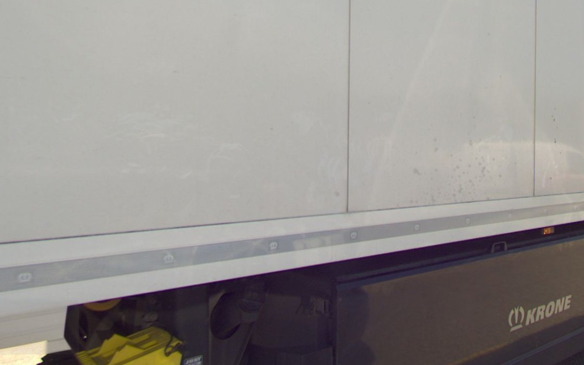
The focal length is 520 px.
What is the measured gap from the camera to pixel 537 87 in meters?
2.45

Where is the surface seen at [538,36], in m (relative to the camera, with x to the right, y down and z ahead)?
(1.23, -0.69, 2.42)

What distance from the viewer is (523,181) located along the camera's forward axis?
2.40 meters

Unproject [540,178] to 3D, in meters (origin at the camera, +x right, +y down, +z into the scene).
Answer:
(1.25, -0.02, 2.48)

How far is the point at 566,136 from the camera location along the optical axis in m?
2.59

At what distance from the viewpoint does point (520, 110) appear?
240 cm

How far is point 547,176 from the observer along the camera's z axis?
2.49 meters

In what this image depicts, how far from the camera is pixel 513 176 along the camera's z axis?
2.34 meters

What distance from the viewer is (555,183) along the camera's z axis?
8.45 feet

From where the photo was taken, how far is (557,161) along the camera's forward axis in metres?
2.57

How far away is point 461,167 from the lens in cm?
213

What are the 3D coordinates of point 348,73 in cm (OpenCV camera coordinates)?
(18, -32, 157)
